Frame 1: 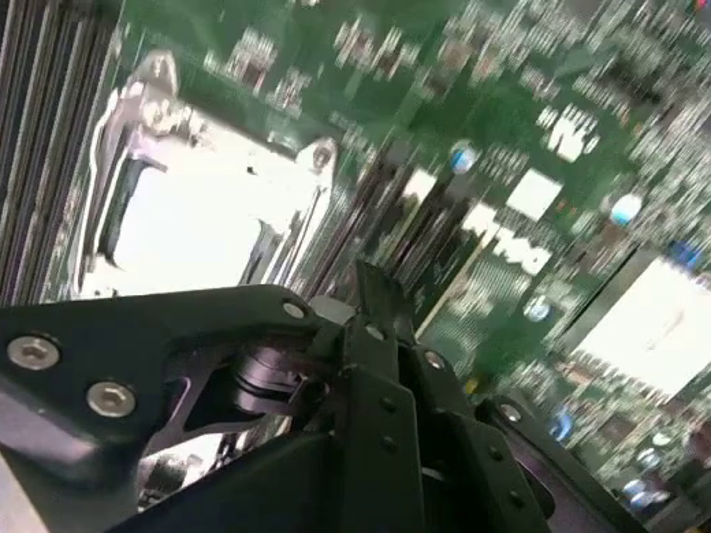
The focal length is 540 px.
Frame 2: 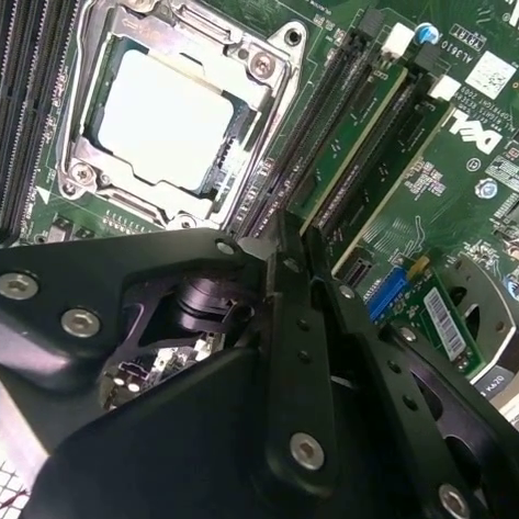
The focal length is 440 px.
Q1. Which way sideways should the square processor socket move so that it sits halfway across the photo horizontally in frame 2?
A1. right

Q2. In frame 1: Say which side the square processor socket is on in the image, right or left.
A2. right

